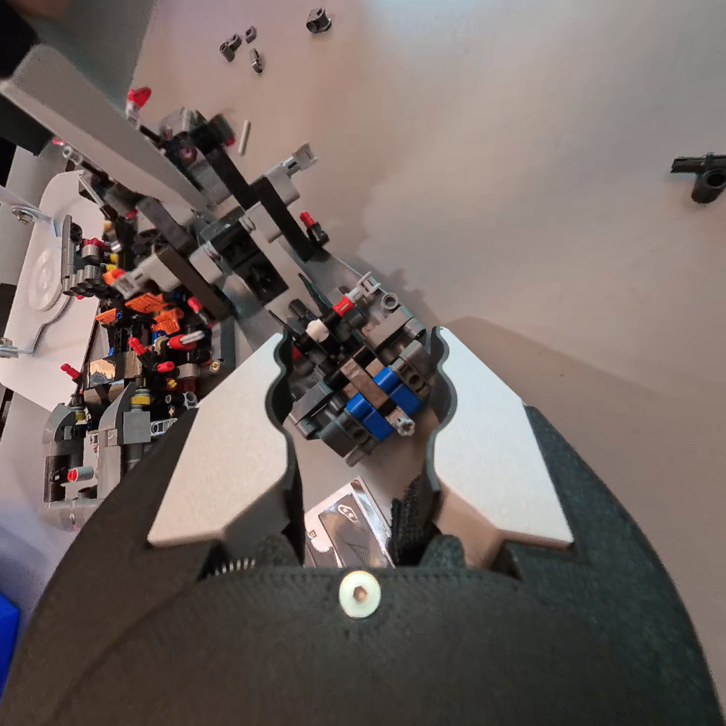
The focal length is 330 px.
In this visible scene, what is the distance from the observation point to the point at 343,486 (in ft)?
0.53

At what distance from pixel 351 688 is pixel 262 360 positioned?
0.09 meters

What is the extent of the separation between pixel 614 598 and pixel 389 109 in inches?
8.67

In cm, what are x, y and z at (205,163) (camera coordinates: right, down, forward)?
(-6.3, -7.9, 13.1)

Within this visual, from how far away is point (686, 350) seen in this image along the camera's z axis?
0.11 meters

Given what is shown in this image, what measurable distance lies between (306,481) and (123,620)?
124 mm

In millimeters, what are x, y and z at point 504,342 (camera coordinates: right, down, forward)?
(59, -8, 140)

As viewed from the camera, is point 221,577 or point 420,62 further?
point 420,62

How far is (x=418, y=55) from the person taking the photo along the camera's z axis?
0.18 metres

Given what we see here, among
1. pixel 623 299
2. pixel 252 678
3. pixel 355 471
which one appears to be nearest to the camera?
pixel 252 678

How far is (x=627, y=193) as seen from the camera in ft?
0.42

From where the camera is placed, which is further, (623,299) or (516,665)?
(623,299)

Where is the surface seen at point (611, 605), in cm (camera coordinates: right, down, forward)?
(3.9, 3.8, 5.1)

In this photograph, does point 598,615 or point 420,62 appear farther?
point 420,62

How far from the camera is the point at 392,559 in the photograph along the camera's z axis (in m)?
0.14

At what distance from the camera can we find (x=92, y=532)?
0.199ft

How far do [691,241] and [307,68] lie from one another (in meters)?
0.23

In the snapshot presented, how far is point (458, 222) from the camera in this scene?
0.16 m

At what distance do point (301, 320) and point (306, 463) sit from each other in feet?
0.25

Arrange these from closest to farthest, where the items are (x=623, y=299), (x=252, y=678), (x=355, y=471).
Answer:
(x=252, y=678)
(x=623, y=299)
(x=355, y=471)

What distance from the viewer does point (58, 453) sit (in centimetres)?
18.1

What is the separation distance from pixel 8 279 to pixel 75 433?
1.110 ft

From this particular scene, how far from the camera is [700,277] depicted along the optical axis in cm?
11.5
